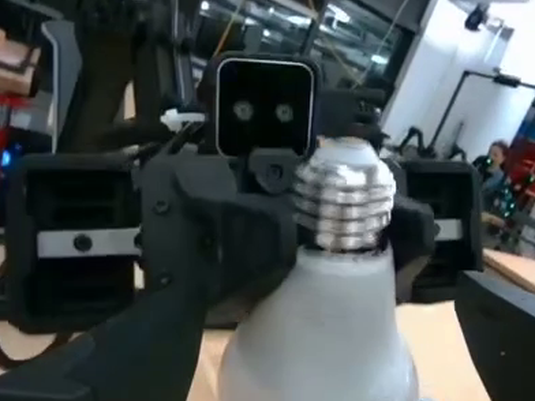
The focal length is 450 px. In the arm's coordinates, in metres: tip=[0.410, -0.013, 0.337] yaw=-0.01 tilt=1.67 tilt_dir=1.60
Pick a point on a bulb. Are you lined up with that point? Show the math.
Bulb: at (317, 355)
Where the gripper would land if it went straight down: (343, 292)
Error right in the image ~ 0.001 m
Error up in the image ~ 0.000 m
Image right, in the arm's axes = (cos(yaw), sin(yaw)) = (cos(-0.01), sin(-0.01)) = (1.000, -0.010)
Image up, in the arm's axes = (-sin(yaw), cos(yaw)) = (0.010, 1.000)
Move = error right * image right + error up * image up = 0.001 * (1.000, -0.010) + 0.000 * (0.010, 1.000) = (0.001, 0.000) m
Target = tip + move = (0.410, -0.013) + (0.001, 0.000) = (0.411, -0.013) m
Length of the move = sqrt(0.001**2 + 0.000**2) = 0.001 m
Lined up (within 0.02 m)? 0.001 < 0.02, so yes
